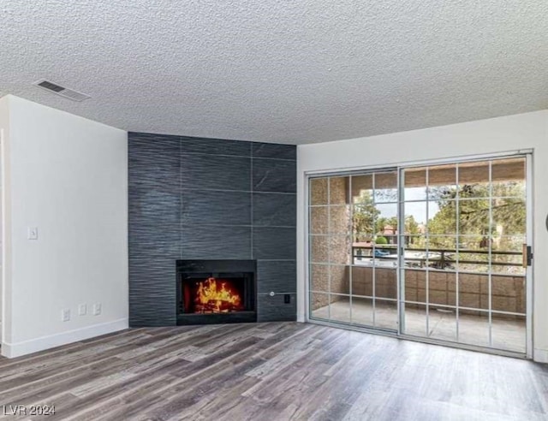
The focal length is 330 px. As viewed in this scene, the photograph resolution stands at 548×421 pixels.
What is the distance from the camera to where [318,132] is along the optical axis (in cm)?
398

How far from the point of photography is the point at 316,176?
4633mm

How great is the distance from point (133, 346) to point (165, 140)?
2443 mm

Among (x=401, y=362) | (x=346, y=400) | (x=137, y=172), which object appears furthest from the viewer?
(x=137, y=172)

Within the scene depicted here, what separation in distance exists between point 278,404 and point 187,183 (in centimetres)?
283

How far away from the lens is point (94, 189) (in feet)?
12.5

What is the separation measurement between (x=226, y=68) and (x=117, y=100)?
4.23 feet

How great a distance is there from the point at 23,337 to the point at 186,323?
5.52 ft

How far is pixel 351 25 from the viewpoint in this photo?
188cm

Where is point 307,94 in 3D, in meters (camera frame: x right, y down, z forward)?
(0.29, -1.00, 2.85)

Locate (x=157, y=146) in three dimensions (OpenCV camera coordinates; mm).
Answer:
(-1488, -812, 4199)

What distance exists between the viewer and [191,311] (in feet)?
14.2

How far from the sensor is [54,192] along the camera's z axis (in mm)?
3428

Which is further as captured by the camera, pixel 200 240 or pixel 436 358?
pixel 200 240

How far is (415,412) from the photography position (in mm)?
2275

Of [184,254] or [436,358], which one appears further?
[184,254]

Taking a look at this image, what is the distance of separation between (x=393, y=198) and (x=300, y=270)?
1.57m

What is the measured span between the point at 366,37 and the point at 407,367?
276cm

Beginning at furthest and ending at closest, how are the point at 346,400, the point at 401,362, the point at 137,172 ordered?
the point at 137,172 > the point at 401,362 > the point at 346,400

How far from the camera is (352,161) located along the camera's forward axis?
14.0ft

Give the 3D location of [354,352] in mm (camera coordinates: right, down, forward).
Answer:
(822, 1455, 3387)

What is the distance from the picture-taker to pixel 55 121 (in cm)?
344

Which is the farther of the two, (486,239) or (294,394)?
(486,239)
